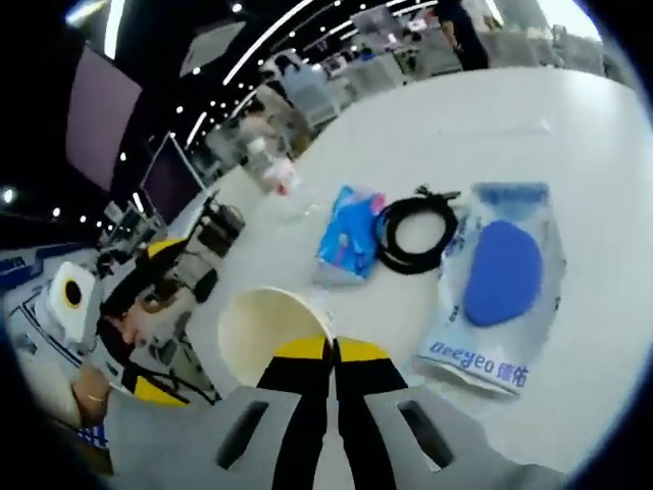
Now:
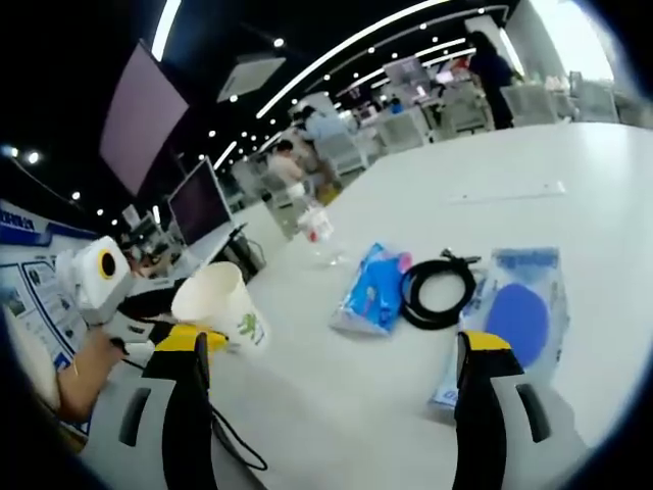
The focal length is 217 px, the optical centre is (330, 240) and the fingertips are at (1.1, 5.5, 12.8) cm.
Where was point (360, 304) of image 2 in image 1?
[332, 252]
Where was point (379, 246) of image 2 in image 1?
[348, 189]
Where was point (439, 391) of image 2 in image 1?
[424, 344]
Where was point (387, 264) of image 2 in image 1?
[359, 208]
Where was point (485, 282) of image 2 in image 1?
[467, 219]
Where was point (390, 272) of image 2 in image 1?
[362, 215]
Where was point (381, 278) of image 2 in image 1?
[353, 222]
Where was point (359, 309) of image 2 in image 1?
[332, 258]
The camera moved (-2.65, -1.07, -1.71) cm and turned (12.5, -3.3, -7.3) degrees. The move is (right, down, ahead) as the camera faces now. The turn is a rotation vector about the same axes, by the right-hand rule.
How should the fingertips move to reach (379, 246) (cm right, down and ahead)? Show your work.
Same point in image 1: (348, 189)
Lens distortion: small
Corrected for the turn = (348, 189) rotated by (-12.5, 3.3, 7.3) degrees = (363, 240)
Disparity in x = 363 - 379 = -16 px
Pixels from centre = 363 - 330 = 33 px
Depth = (focal length * move right - pixels from centre * move ahead) / disparity = (217 * (-2.65) - 33 * (-1.71)) / (-16) = (-575.05 - (-56.43)) / (-16) = -518.62 / (-16) = 32.4 cm
Right of the camera = (x - centre x) * depth / focal length = (379 - 330) * 32.4 / 217 = 7.3 cm
Down from the camera = (y - centre y) * depth / focal length = (246 - 240) * 32.4 / 217 = 0.9 cm
From the fingertips = (right, down, depth) - fingertips = (7.3, 0.9, 32.4) - (1.1, 5.5, 12.8) = (6.2, -4.6, 19.6) cm
If I closed now, would that point be between the fingertips? no
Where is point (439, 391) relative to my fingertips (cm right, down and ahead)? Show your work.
Same point in image 1: (424, 344)
Lens distortion: too large to triangulate
Estimated depth: about 14.0 cm
Right of the camera: about 9.7 cm
Down from the camera: about 13.4 cm
From the fingertips = (right, down, depth) - fingertips = (9.7, 13.4, 14.0) - (1.1, 5.5, 12.8) = (8.6, 7.9, 1.2) cm
If I closed now, would that point be between the fingertips? no
